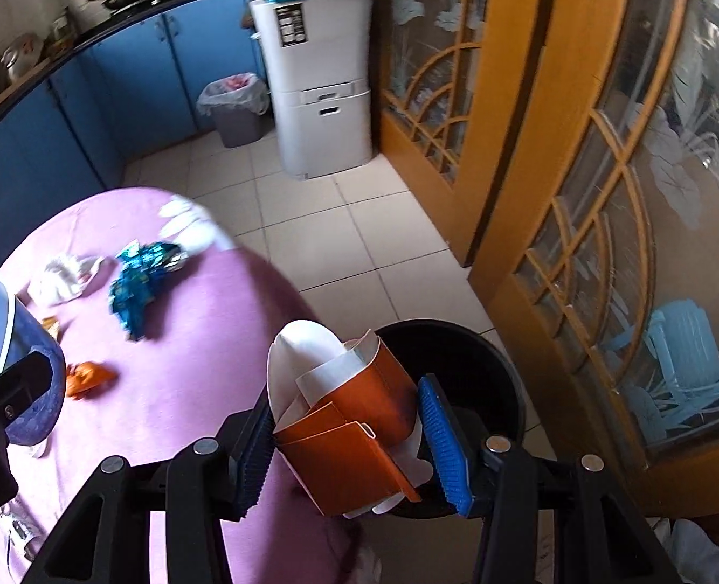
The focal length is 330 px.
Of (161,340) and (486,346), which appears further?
(486,346)

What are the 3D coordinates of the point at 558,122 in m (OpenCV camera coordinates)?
(0.333, -0.284, 0.426)

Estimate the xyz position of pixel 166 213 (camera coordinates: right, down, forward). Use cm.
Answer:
(-19.1, -7.9, 28.3)

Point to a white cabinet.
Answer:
(319,89)

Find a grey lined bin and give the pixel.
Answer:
(236,104)

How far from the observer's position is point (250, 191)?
1.180 meters

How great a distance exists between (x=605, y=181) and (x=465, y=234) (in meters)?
0.483

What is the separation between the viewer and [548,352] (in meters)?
0.636

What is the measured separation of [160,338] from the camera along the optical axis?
21.2 cm

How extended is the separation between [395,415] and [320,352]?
0.113ft

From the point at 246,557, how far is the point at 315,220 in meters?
1.029

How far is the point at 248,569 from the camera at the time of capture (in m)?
0.132

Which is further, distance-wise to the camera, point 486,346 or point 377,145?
point 377,145

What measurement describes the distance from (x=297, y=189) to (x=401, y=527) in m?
1.119

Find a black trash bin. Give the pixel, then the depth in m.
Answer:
[465, 363], 0.382 m

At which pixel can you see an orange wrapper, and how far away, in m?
(87, 376), 0.176 m

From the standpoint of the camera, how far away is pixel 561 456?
628 mm

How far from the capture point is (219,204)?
114.9 cm

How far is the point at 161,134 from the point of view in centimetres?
132.5

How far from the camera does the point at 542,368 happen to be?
66.9cm

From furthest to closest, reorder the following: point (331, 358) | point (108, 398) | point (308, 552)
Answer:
point (108, 398) → point (308, 552) → point (331, 358)
